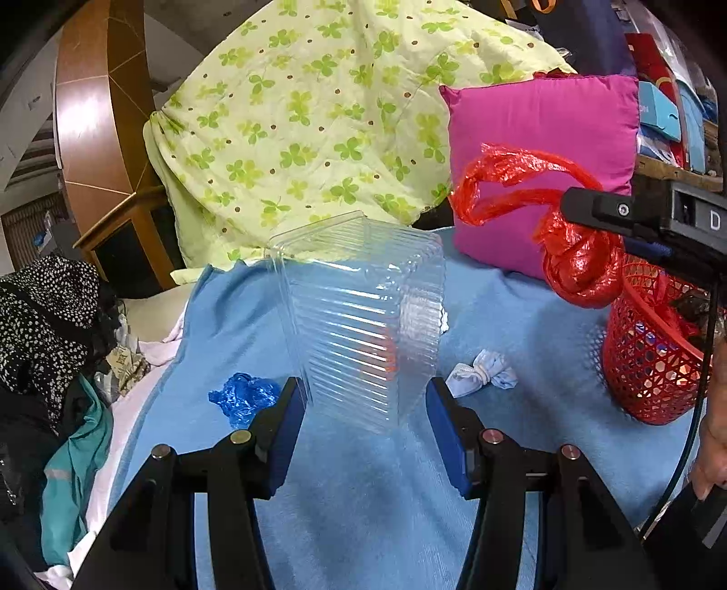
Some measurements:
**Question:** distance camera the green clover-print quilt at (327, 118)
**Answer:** About 0.823 m

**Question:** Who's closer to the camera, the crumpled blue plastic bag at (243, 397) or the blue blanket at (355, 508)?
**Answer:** The blue blanket

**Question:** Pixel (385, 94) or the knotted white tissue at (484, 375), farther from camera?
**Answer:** Pixel (385, 94)

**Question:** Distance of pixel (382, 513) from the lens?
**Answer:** About 0.204 m

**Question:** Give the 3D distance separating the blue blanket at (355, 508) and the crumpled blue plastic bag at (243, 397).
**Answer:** About 0.193 m

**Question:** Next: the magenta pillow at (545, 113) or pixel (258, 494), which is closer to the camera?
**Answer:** Pixel (258, 494)

